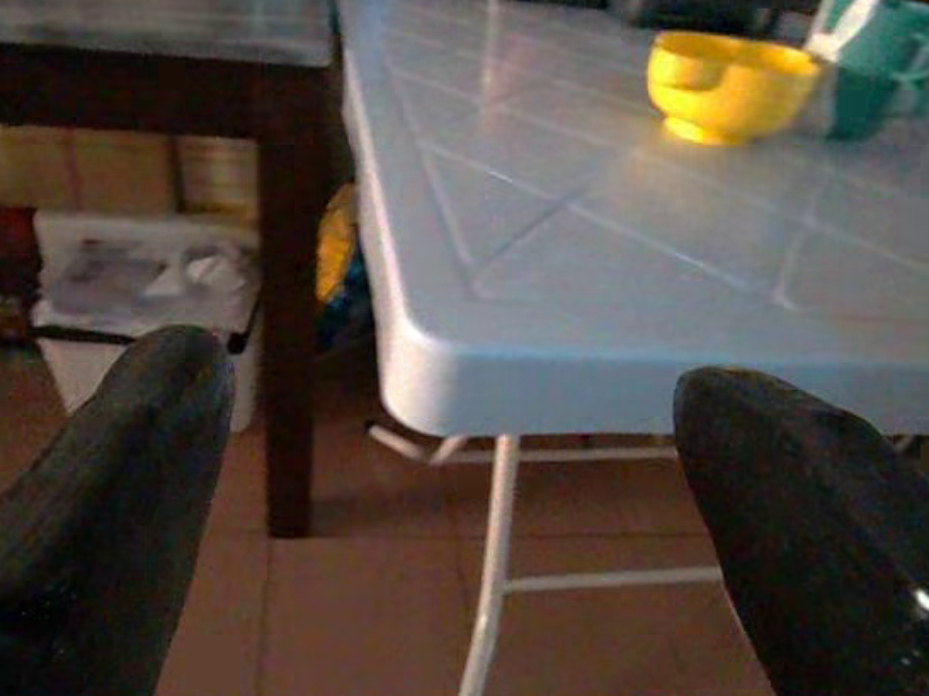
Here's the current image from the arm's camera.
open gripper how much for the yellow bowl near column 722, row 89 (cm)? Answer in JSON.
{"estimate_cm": 9.6}

